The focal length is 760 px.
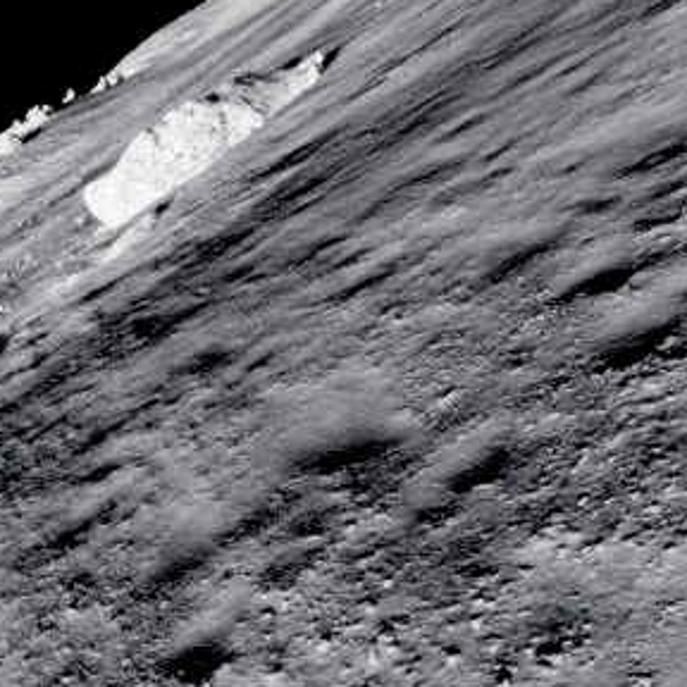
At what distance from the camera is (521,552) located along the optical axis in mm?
4539

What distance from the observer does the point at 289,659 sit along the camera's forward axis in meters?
4.83

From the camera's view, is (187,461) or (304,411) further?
(187,461)

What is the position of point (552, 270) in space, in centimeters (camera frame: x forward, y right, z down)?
(693, 172, -65)

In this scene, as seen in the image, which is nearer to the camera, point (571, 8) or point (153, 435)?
point (153, 435)

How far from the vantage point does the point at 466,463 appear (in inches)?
214

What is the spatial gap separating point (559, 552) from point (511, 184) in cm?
541

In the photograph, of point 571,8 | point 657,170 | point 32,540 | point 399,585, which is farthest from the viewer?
point 571,8

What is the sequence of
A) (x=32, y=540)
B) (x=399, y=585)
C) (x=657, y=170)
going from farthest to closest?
1. (x=32, y=540)
2. (x=657, y=170)
3. (x=399, y=585)

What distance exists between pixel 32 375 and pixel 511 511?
1305 cm

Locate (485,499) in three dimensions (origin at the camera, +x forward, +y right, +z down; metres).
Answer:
(5.05, 0.83, 0.95)

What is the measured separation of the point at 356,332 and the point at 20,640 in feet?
14.4

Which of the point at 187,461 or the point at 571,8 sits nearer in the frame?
the point at 187,461

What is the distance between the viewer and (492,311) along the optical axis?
694 cm

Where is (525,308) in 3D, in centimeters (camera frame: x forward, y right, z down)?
(667, 144, -31)

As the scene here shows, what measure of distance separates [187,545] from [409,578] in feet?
8.09

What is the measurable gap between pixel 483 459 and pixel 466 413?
1.97ft

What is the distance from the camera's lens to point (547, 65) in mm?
11784

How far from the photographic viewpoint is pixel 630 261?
6367mm

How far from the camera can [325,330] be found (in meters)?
8.61

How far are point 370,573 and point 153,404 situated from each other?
543 cm

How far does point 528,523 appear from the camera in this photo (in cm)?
469

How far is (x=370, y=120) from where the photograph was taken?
16.2 metres
